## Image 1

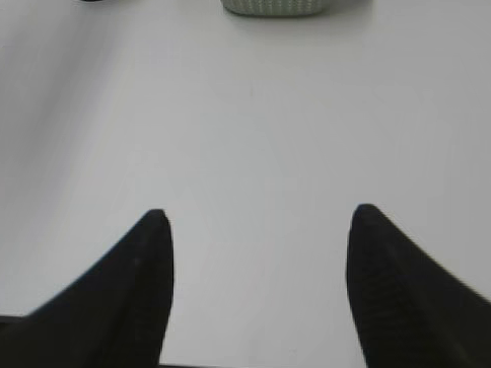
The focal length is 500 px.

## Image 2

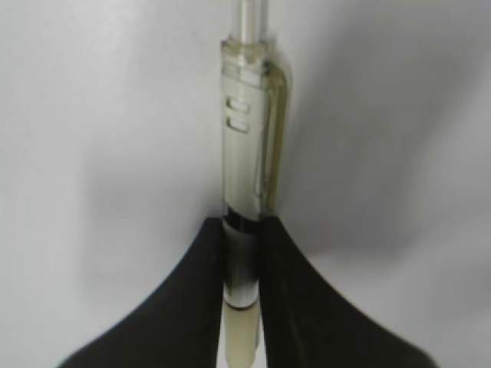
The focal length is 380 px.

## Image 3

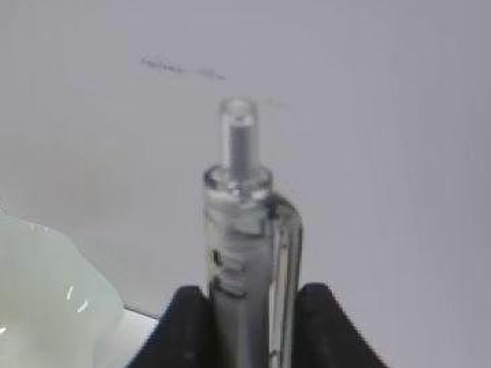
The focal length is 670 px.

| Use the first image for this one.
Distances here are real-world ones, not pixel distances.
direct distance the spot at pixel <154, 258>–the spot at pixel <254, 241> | 27 centimeters. |
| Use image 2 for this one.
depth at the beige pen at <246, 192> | 10 centimeters. |
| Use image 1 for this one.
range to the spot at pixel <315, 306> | 35 centimeters. |
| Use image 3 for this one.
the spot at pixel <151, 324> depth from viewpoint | 39 centimeters. |
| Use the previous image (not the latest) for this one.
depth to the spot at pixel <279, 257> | 9 centimeters. |
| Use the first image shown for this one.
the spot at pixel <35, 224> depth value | 40 centimeters. |
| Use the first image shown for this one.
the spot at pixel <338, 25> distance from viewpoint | 49 centimeters. |
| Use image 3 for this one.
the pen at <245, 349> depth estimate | 11 centimeters. |
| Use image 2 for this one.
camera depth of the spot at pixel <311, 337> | 6 centimeters. |
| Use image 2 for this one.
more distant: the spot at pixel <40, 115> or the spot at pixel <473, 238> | The spot at pixel <473, 238>. |
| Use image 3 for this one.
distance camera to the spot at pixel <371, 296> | 32 centimeters. |
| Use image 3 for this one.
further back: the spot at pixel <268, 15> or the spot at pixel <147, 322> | The spot at pixel <147, 322>. |
